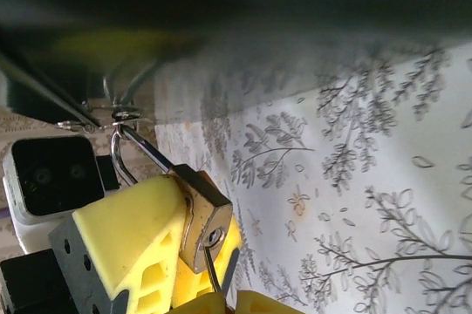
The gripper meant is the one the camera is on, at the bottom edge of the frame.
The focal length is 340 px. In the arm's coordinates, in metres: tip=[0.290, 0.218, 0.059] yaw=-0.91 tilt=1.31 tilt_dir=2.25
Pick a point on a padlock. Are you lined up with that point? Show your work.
Padlock: pixel (202, 218)
Spot straight below the gripper: (374, 275)
Gap right in the picture ≈ -0.025 m
Gap up in the picture ≈ 0.015 m
Picture right, in the arm's axes = (cos(yaw), sin(yaw)) = (cos(-0.91), sin(-0.91)) = (0.614, -0.790)
Picture up, in the arm's axes = (-sin(yaw), cos(yaw)) = (0.790, 0.614)
Move = gap right × picture right + gap up × picture up = -0.025 × (0.614, -0.790) + 0.015 × (0.790, 0.614) = (-0.004, 0.029) m
New position = tip + move = (0.290, 0.218) + (-0.004, 0.029) = (0.286, 0.247) m
Length of the move = √((-0.004)² + 0.029²) = 0.029 m
Lined up (within 0.02 m)? 0.029 ≥ 0.02, so no
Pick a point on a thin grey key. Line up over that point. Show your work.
Thin grey key: pixel (214, 273)
Spot straight below the gripper: (374, 275)
Gap right in the picture ≈ -0.027 m
Gap up in the picture ≈ -0.010 m
Picture right, in the arm's axes = (cos(yaw), sin(yaw)) = (cos(-0.91), sin(-0.91)) = (0.614, -0.790)
Picture up, in the arm's axes = (-sin(yaw), cos(yaw)) = (0.790, 0.614)
Move = gap right × picture right + gap up × picture up = -0.027 × (0.614, -0.790) + (-0.010) × (0.790, 0.614) = (-0.024, 0.015) m
New position = tip + move = (0.290, 0.218) + (-0.024, 0.015) = (0.266, 0.233) m
Length of the move = √((-0.024)² + 0.015²) = 0.028 m
Lined up to begin with (within 0.02 m)? 0.028 ≥ 0.02, so no
